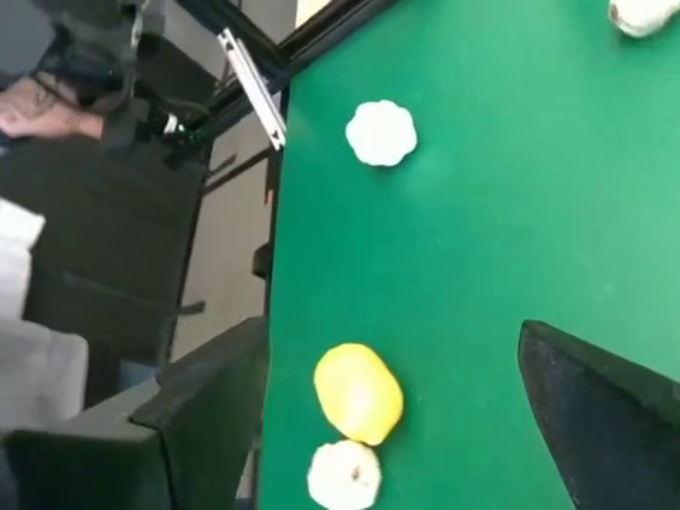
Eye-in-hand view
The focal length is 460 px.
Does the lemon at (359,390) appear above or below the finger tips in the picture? below
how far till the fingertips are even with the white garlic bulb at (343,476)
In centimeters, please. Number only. 12.7
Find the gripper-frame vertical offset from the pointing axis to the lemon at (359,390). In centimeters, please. 12.8 down
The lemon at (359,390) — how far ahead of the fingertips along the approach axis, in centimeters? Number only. 15.3
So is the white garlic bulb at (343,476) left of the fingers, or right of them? left
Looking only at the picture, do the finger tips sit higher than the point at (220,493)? yes
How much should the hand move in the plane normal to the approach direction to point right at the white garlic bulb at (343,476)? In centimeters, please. 1.8 to the left and 17.5 down
